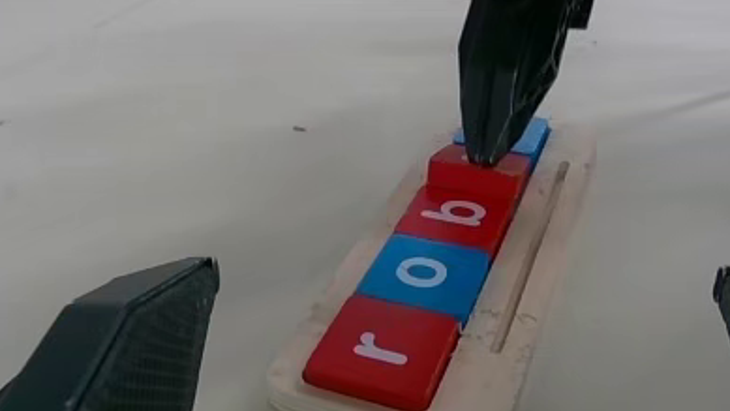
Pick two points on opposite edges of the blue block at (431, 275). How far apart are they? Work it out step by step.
Actual size: about 3.1 cm
Endpoints: (376, 259), (478, 289)
Size in pixels = sqrt((478 - 376)^2 + (289 - 259)^2) = 106 px
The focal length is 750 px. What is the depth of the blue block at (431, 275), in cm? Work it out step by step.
Distance = focal length * actual size / size in pixels = 750 * 3.1 / 106 = 21.9 cm
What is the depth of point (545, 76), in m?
0.26
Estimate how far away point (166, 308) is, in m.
0.08
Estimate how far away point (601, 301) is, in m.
0.22
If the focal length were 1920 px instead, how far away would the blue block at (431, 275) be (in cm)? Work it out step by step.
Distance = focal length * actual size / size in pixels = 1920 * 3.1 / 106 = 56.2 cm
